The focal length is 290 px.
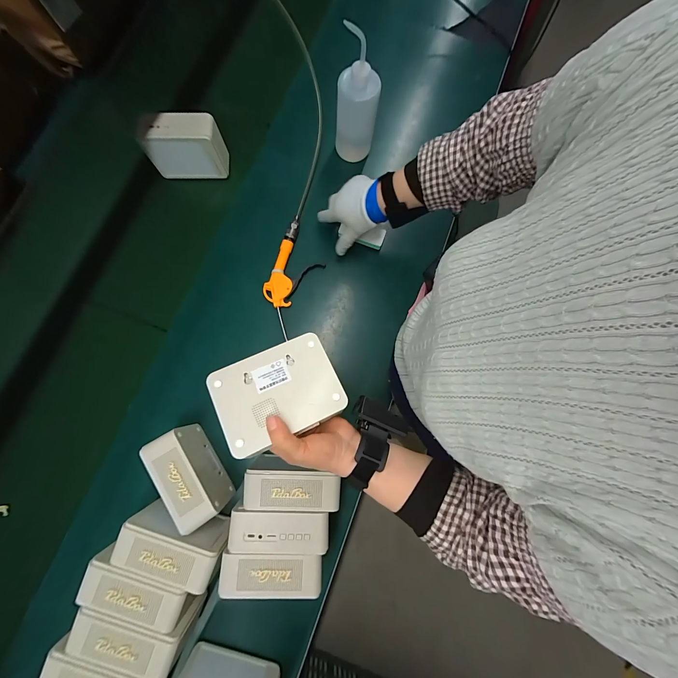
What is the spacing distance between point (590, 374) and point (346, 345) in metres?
0.416

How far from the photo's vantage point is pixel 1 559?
0.470 meters

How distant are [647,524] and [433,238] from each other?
0.510 m

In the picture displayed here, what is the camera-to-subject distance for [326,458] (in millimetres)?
314

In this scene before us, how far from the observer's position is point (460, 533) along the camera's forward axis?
28.6 cm

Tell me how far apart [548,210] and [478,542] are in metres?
0.291

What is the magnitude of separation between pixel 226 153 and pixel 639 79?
641mm

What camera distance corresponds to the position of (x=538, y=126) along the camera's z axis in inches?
10.29

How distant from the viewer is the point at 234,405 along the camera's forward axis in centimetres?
32.3

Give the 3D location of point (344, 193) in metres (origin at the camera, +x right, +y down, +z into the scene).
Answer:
(0.009, -0.251, 0.503)

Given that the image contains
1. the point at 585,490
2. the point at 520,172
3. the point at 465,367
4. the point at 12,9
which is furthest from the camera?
the point at 12,9

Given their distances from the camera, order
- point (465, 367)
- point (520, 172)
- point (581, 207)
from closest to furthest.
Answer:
point (581, 207) → point (465, 367) → point (520, 172)

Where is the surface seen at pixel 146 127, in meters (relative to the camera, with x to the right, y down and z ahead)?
(-0.348, -0.383, 0.527)

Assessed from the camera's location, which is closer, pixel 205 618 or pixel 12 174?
pixel 205 618

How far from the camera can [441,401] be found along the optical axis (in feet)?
0.893

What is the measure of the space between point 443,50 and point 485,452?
0.944 meters

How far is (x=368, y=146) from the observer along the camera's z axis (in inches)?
23.57

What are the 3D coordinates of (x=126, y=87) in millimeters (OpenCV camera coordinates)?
(-502, -596, 689)

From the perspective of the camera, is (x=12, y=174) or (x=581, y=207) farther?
(x=12, y=174)

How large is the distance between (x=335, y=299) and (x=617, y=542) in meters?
0.482

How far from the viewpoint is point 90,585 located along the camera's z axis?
1.254 feet

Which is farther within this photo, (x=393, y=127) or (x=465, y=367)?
(x=393, y=127)

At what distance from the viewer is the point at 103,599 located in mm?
380
